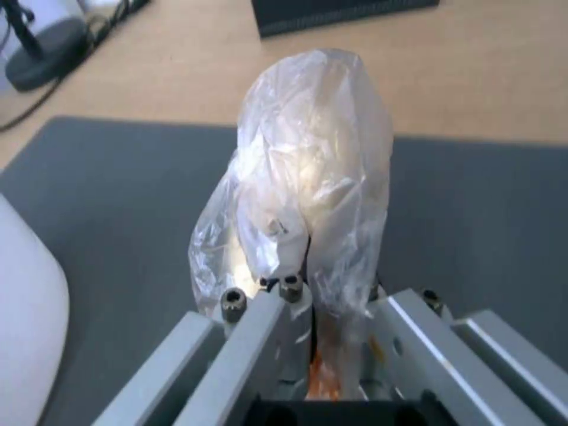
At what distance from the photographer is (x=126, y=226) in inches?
10.33

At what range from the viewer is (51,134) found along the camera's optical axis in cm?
38.6

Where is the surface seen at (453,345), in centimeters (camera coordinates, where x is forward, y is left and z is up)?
(6.8, -4.0, -2.4)

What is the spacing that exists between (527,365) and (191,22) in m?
0.511

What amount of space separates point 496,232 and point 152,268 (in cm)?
24.3

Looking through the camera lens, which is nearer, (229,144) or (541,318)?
(541,318)

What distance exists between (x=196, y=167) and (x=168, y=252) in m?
0.070

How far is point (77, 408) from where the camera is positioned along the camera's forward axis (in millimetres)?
193

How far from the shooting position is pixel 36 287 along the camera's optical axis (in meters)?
0.196

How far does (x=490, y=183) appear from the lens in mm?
192

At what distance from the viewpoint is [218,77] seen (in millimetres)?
351

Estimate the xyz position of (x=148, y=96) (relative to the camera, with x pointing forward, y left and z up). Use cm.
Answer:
(37.2, 17.7, 11.2)

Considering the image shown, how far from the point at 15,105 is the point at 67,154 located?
228 mm

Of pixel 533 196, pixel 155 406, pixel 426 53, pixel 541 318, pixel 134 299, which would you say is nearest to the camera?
pixel 155 406

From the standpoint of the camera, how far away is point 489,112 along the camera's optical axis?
222mm

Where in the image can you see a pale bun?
[314,178]

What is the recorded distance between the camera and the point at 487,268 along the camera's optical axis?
0.168 meters
